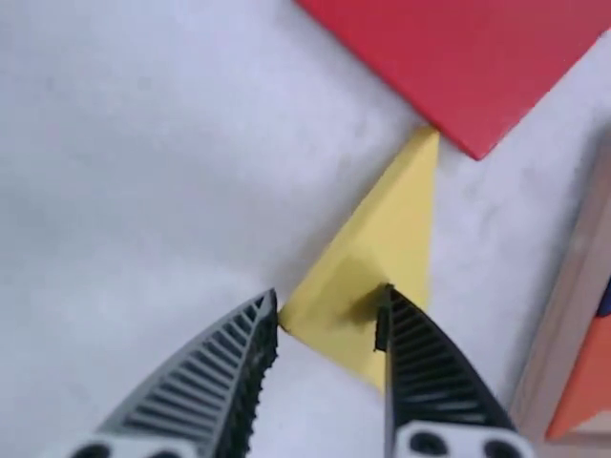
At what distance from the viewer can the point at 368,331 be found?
129 millimetres

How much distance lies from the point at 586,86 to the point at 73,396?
19.4 cm

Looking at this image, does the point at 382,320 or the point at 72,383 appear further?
the point at 72,383

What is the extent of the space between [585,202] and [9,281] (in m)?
0.18

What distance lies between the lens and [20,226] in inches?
5.30

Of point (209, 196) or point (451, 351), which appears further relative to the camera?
point (209, 196)

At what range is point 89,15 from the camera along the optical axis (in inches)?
4.56

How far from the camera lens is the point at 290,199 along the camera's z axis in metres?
0.13

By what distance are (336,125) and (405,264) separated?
4.6 cm

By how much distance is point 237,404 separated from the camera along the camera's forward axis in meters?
0.09

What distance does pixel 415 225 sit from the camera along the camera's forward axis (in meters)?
0.12

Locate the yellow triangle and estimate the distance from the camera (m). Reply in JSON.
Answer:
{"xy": [382, 259], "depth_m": 0.122}

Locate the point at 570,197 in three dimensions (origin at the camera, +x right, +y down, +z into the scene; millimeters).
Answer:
(80, -11, 131)

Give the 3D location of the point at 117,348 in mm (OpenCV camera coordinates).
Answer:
(-65, 40, 149)

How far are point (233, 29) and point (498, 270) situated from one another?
10.8cm

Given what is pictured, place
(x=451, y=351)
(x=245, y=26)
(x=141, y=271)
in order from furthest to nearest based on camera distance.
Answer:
(x=141, y=271) > (x=245, y=26) > (x=451, y=351)

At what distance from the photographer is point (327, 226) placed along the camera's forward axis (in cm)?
13.5

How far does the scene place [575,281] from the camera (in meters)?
0.13
